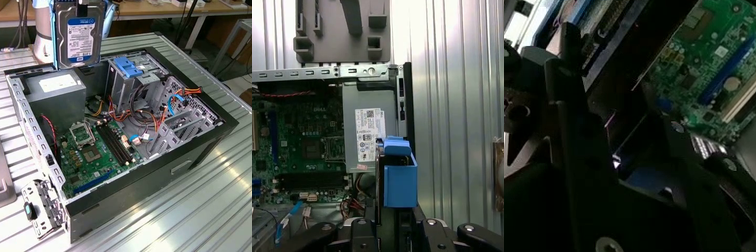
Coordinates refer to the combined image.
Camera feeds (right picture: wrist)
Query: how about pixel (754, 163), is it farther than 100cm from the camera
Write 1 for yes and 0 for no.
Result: 0
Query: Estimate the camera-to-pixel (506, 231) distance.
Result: The distance between the lens and pixel (506, 231) is 6.9cm.
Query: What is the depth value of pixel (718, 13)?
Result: In camera coordinates, pixel (718, 13) has a depth of 44.8cm.
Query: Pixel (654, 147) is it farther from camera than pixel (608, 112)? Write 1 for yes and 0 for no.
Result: 0
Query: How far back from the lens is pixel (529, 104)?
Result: From where the picture was taken, pixel (529, 104) is about 10.9cm away.
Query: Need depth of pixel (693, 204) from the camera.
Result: The z-distance from the camera to pixel (693, 204) is 9.2cm.
